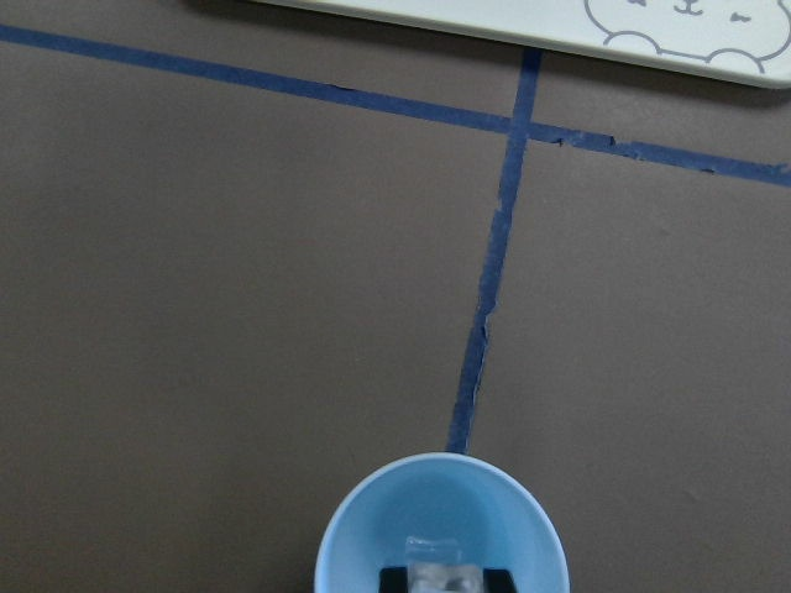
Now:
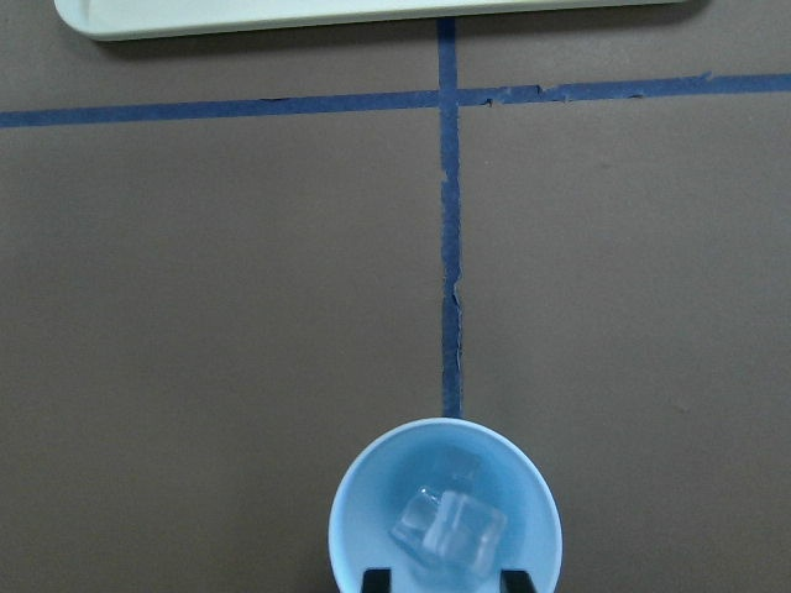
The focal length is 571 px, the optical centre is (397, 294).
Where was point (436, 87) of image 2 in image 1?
[510, 114]
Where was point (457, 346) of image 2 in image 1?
[476, 381]
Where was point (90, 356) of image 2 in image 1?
[93, 304]
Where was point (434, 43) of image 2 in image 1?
[516, 71]
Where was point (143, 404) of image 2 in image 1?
[136, 367]
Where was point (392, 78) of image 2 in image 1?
[467, 95]
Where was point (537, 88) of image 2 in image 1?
[610, 139]
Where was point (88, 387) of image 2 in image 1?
[82, 336]
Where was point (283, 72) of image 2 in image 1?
[358, 63]
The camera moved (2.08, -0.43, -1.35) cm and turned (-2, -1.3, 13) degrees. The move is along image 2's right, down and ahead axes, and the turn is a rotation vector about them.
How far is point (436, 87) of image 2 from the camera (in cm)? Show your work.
Match in image 1: (510, 114)
Lens distortion: small
Without the rotation = (510, 114) rotated by (2, 1.3, -13) degrees = (478, 68)
Shift in x = 478 - 436 = 42 px
Pixels from centre = 478 - 397 = 81 px
Depth = (focal length × move right - pixels from centre × move ahead) / shift = (571 × 2.08 - 81 × (-1.35)) / 42 = (1187.68 - (-109.35)) / 42 = 1297.03 / 42 = 30.9 cm
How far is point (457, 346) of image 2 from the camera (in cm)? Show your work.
Match in image 1: (476, 381)
Lens distortion: small
Without the rotation = (476, 381) rotated by (2, 1.3, -13) degrees = (504, 340)
Shift in x = 504 - 457 = 47 px
Pixels from centre = 504 - 397 = 107 px
Depth = (focal length × move right - pixels from centre × move ahead) / shift = (571 × 2.08 - 107 × (-1.35)) / 47 = (1187.68 - (-144.45)) / 47 = 1332.13 / 47 = 28.3 cm
